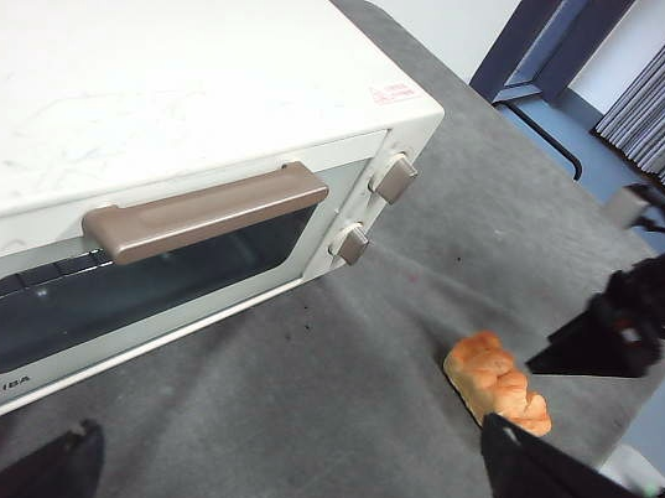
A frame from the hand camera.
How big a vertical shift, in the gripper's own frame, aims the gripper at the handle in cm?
up 1.3
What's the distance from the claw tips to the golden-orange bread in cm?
40.9
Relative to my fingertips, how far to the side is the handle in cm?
left 6.0
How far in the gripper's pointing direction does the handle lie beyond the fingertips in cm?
14.3
